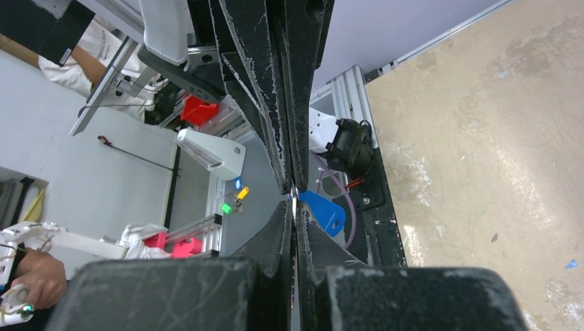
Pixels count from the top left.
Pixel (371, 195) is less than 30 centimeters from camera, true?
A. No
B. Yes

A

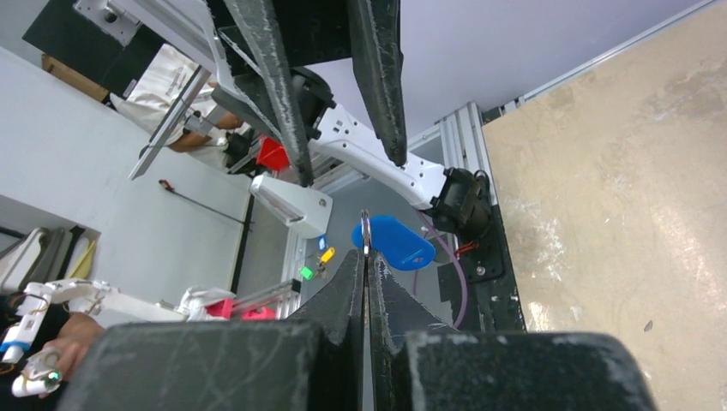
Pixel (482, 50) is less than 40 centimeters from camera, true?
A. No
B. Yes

A

